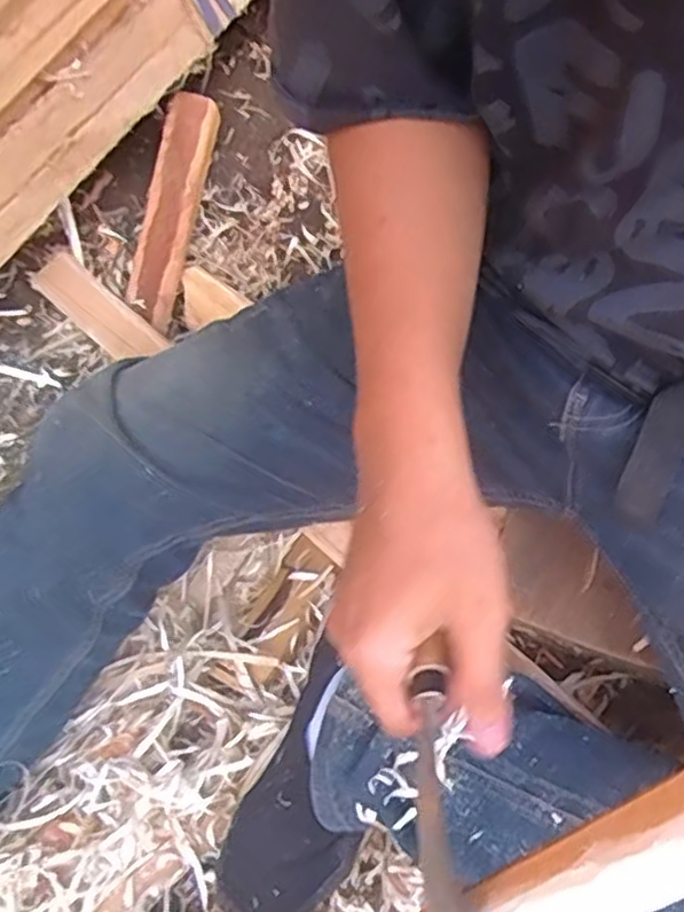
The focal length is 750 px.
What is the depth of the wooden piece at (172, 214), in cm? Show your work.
Opposite edges: (198, 94), (147, 321)
Real size: about 23.2 cm
Apparent size = sqrt((198 - 147)^2 + (321 - 94)^2) = 233 px
Distance from the camera = focal length * real size / apparent size = 750 * 23.2 / 233 = 74.7 cm
